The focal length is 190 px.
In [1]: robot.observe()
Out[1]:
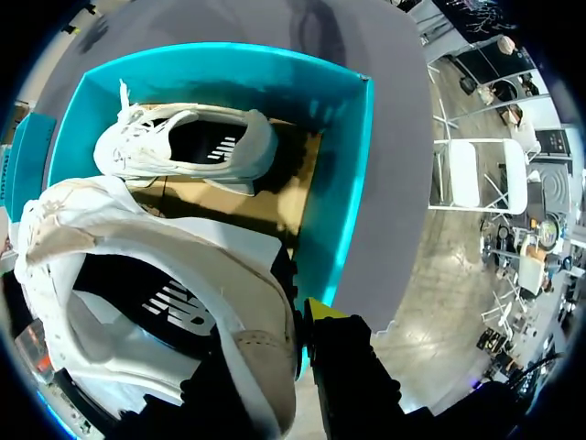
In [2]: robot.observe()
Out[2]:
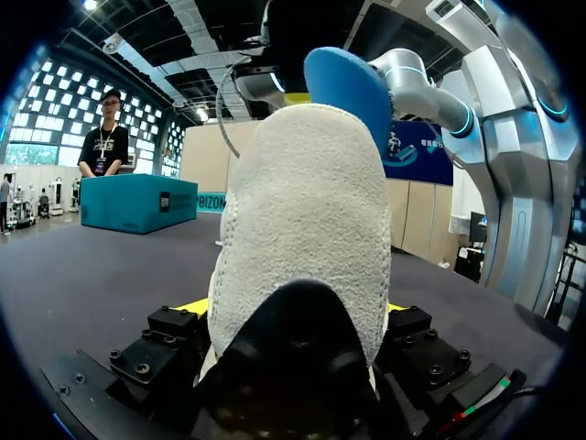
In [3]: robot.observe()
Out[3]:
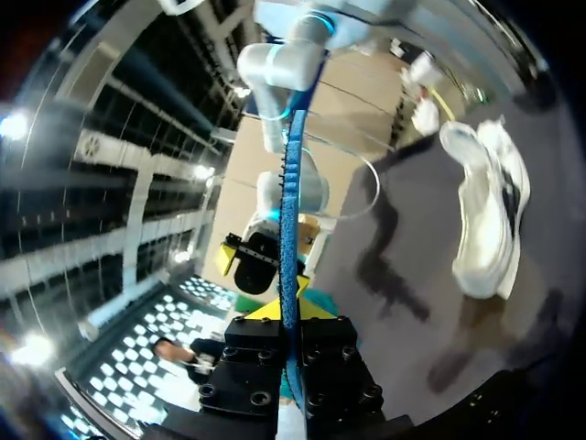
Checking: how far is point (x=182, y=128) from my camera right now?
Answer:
4999 mm.
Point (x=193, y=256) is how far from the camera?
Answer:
7800 mm.
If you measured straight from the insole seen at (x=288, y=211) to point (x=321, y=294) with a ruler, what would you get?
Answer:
754 mm.
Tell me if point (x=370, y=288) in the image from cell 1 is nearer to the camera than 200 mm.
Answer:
No.
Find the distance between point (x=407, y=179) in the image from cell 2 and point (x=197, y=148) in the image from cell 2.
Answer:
2635 mm.
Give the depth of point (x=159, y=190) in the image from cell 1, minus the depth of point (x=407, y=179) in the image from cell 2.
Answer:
-1384 mm.
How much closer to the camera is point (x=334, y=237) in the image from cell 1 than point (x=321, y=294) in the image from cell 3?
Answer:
619 mm.
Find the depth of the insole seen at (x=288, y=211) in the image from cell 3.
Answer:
87 mm.
